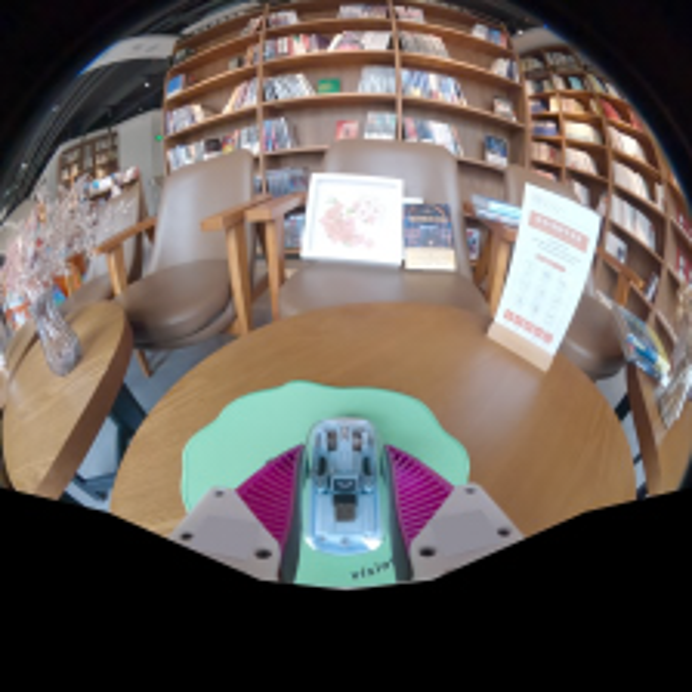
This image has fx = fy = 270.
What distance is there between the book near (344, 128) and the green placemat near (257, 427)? around 199.5cm
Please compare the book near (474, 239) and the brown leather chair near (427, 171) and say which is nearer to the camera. the brown leather chair
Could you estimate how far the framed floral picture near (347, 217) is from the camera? around 76.7cm
